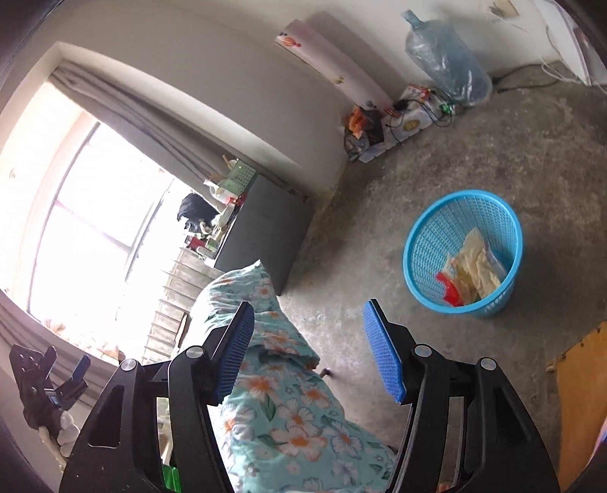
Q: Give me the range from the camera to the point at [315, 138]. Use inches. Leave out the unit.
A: 49.4
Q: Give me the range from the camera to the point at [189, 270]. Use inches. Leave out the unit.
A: 87.7
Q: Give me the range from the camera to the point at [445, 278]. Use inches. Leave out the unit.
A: 17.9
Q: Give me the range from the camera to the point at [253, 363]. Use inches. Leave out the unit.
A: 12.2
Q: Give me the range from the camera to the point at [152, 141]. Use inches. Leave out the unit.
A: 42.6
